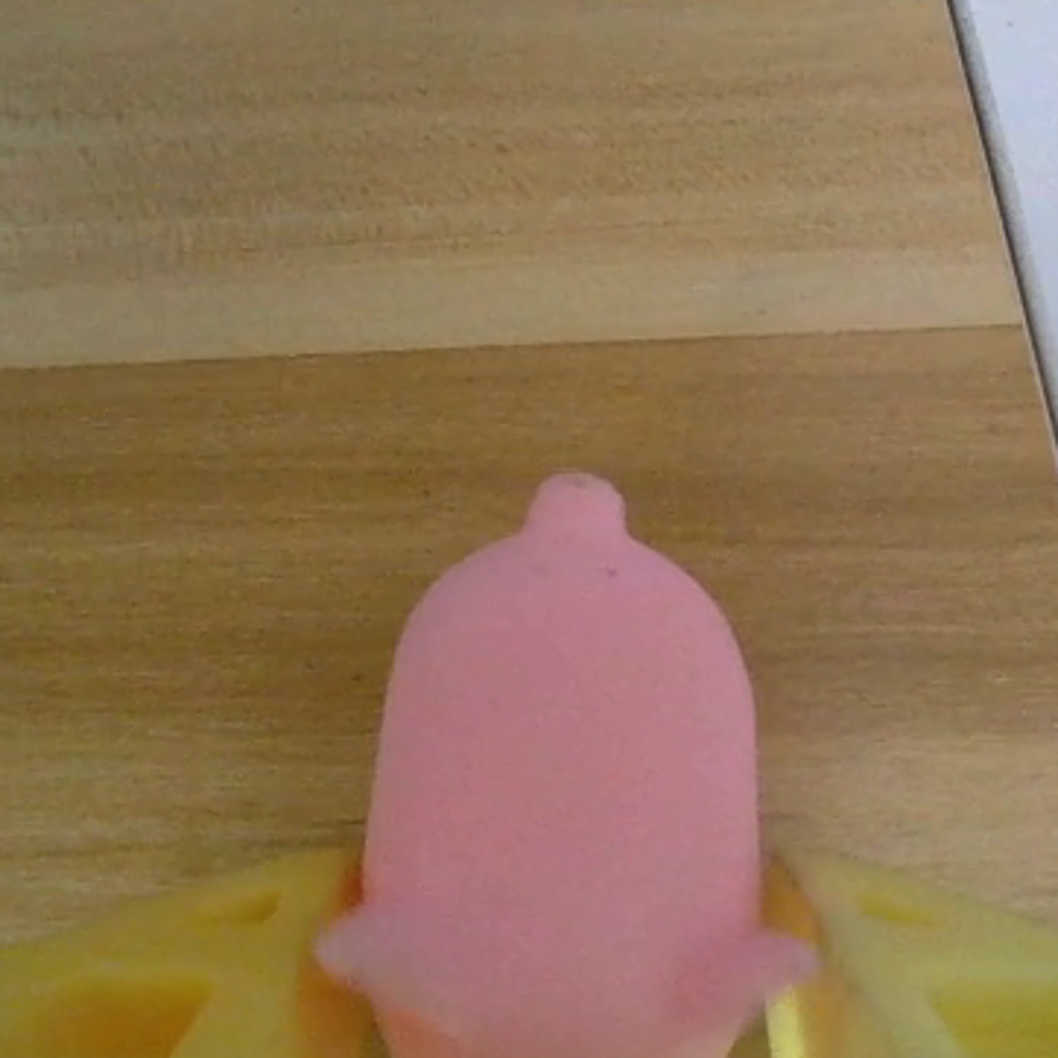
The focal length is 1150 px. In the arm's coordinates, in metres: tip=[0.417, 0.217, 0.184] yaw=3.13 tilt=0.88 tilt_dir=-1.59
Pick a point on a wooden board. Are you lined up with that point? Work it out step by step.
Wooden board: pixel (4, 612)
Going straight down, the gripper lands at: (569, 904)
Error right in the picture: about -0.054 m
Error up in the picture: about 0.026 m
Picture right, in the arm's axes = (cos(yaw), sin(yaw)) = (cos(3.13), sin(3.13)) = (-1.000, 0.012)
Picture up, in the arm's axes = (-sin(yaw), cos(yaw)) = (-0.012, -1.000)
Move = error right * picture right + error up * picture up = -0.054 * (-1.000, 0.012) + 0.026 * (-0.012, -1.000) = (0.054, -0.027) m
New position = tip + move = (0.417, 0.217) + (0.054, -0.027) = (0.471, 0.190) m
Length of the move = sqrt(0.054^2 + (-0.027)^2) = 0.060 m
Lined up (within 0.02 m)? 0.060 >= 0.02, so no
